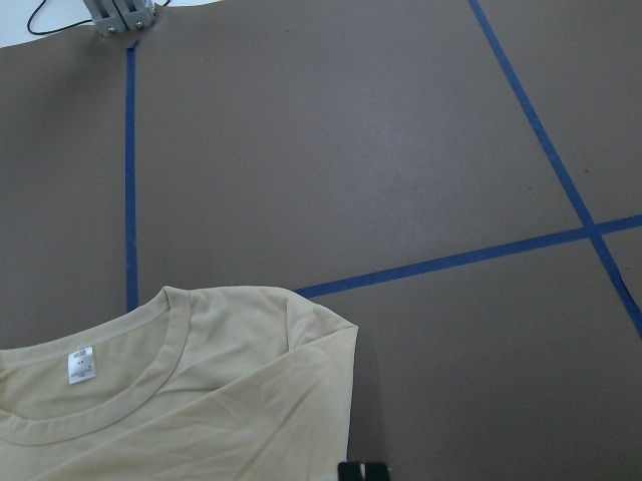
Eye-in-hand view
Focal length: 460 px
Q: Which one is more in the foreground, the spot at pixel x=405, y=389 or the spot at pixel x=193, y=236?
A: the spot at pixel x=405, y=389
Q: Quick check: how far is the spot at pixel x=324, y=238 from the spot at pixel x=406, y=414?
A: 15.9 cm
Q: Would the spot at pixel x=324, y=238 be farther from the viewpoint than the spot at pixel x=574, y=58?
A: no
